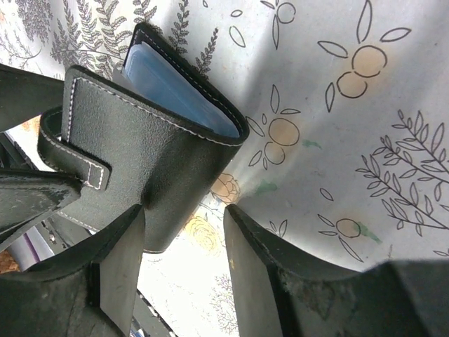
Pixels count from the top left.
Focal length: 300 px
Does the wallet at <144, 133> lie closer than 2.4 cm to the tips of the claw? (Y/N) N
